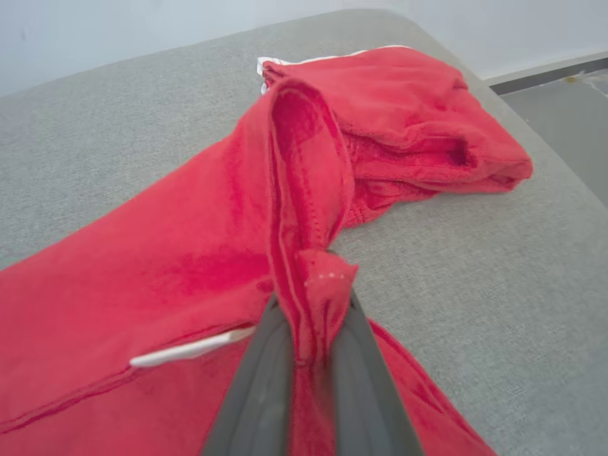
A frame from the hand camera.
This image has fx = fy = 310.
In this image, which is closer: the surface at 107,114 or the surface at 430,174? the surface at 430,174
Please tell me the depth of the surface at 581,240 as seen from the camera. Give it in centimetres. 19.3 cm
Along the viewing direction, how far away is the surface at 380,185, in centimetres? 18.0 cm
